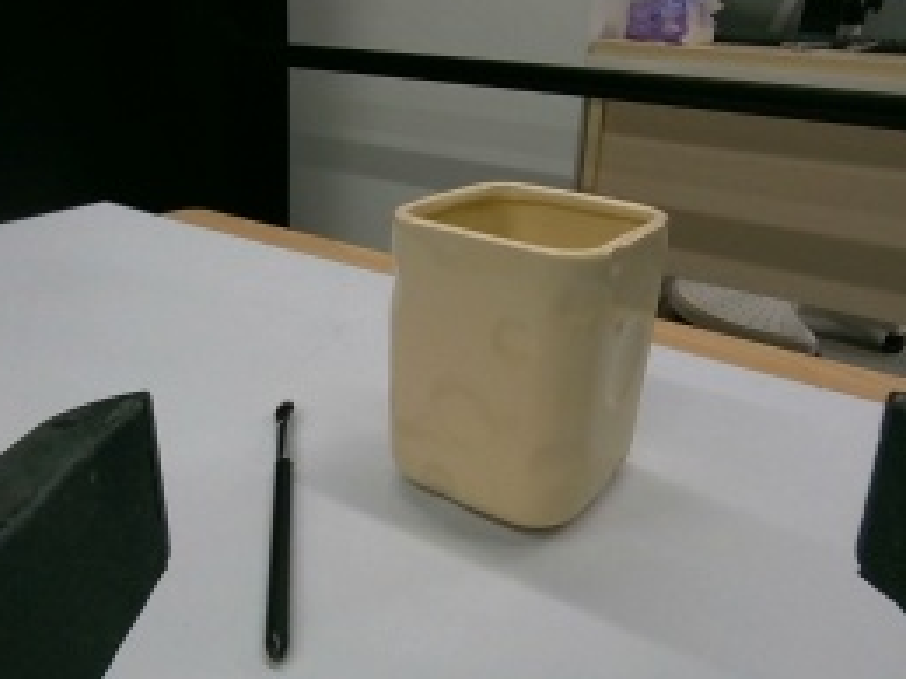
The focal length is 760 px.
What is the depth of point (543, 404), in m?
0.250
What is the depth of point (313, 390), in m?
0.378
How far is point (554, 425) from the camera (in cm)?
25.4
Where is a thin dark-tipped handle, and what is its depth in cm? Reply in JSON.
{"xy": [278, 617], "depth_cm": 23.3}
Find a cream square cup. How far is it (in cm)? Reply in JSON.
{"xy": [529, 260], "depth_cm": 23.1}
